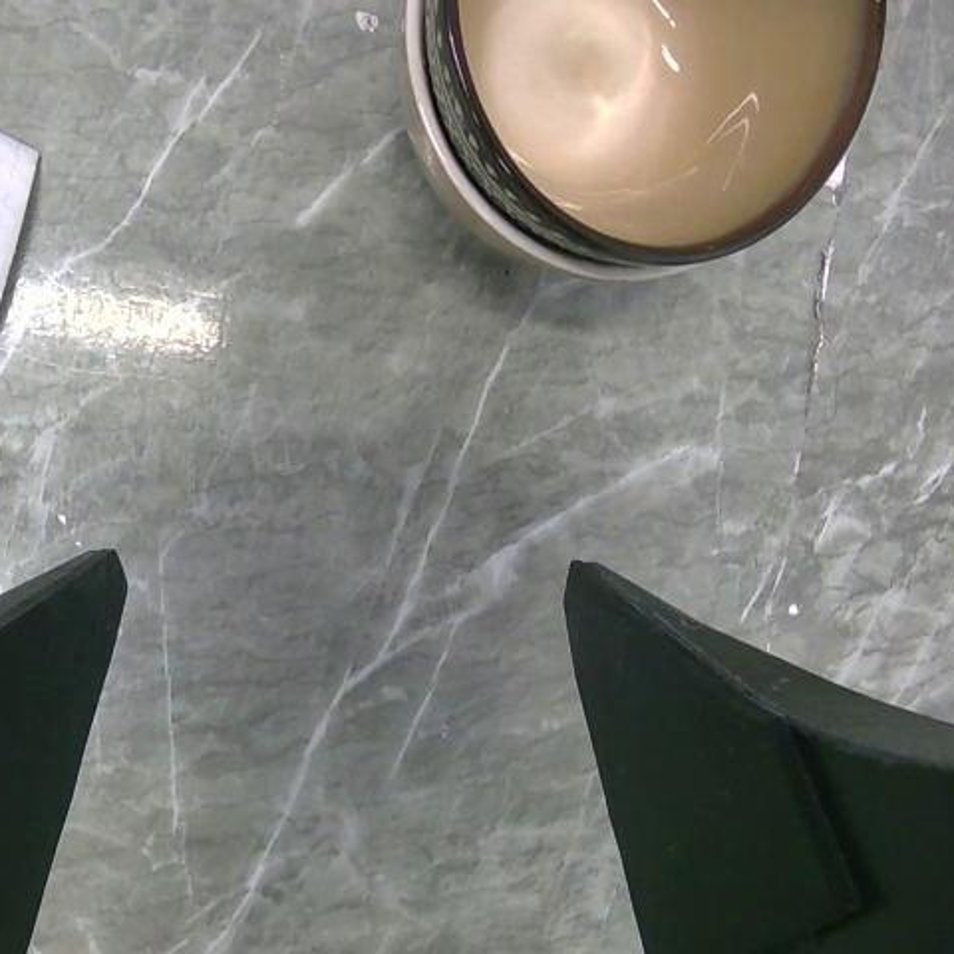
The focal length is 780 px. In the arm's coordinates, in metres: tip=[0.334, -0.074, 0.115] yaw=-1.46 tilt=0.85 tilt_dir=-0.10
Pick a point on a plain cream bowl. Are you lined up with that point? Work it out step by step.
Plain cream bowl: pixel (444, 169)
Spot straight below the gripper: (281, 519)
Offset right in the image: about 0.032 m
Offset up in the image: about 0.092 m
Image right, in the arm's axes = (cos(yaw), sin(yaw)) = (cos(-1.46), sin(-1.46)) = (0.111, -0.994)
Image up, in the arm's axes = (-sin(yaw), cos(yaw)) = (0.994, 0.111)
Move = offset right * image right + offset up * image up = 0.032 * (0.111, -0.994) + 0.092 * (0.994, 0.111) = (0.095, -0.022) m
Goal = tip + move = (0.334, -0.074) + (0.095, -0.022) = (0.429, -0.096) m
Distance to move = sqrt(0.095^2 + (-0.022)^2) = 0.098 m
Lined up (within 0.02 m)? 0.098 >= 0.02, so no
